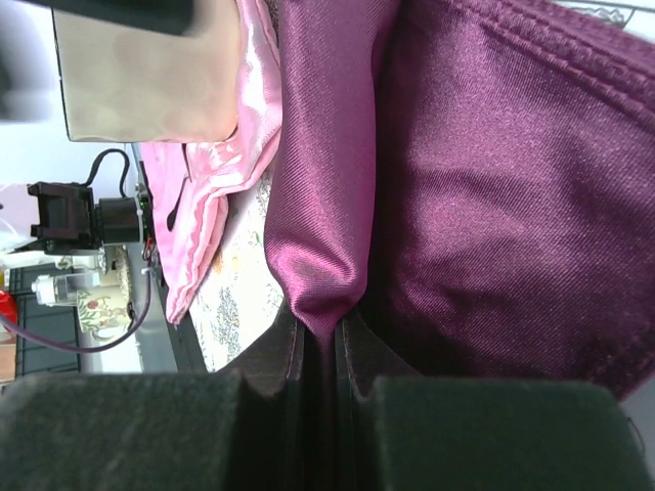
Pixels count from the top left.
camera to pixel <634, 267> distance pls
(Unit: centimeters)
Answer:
7.3 centimeters
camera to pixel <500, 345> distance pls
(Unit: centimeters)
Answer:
9.7 centimeters
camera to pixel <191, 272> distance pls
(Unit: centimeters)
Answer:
31.2 centimeters
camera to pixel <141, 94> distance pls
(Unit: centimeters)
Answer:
19.1 centimeters
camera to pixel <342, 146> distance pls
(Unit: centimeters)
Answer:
10.7 centimeters
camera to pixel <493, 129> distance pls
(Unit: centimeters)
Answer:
9.5 centimeters
